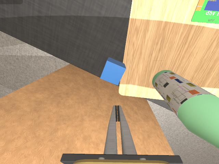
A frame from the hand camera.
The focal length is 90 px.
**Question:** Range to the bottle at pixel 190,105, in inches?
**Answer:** 5.0 in

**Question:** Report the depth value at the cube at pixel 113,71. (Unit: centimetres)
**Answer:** 20.0 cm

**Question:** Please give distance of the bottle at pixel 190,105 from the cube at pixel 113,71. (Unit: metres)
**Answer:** 0.143 m

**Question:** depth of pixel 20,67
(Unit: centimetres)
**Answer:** 131.8 cm

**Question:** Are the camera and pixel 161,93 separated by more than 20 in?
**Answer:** No

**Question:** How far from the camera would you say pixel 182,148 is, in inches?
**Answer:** 72.5 in

